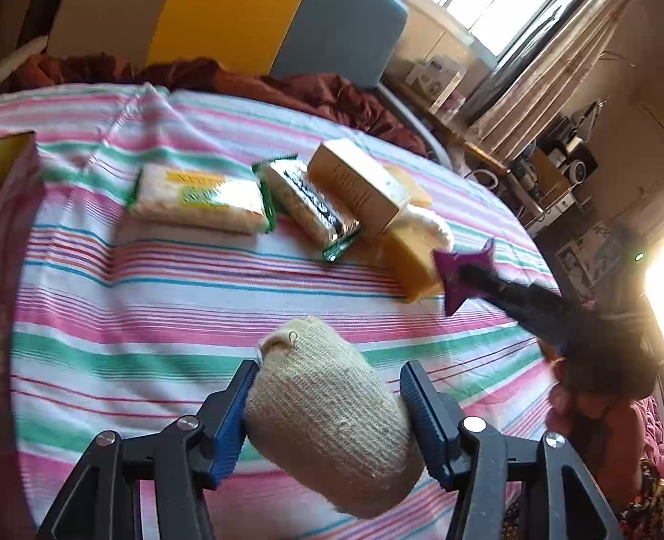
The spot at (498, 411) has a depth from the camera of 9in.
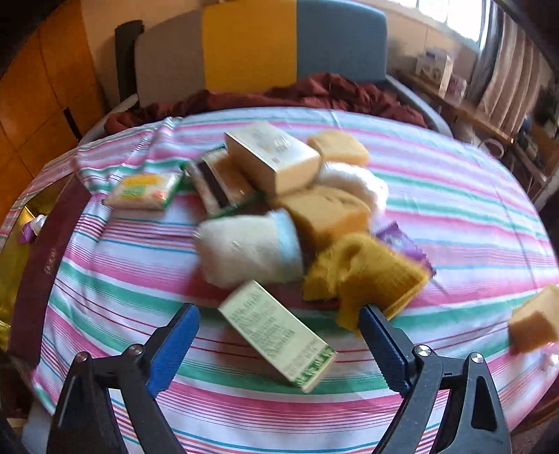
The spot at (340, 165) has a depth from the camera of 8in.
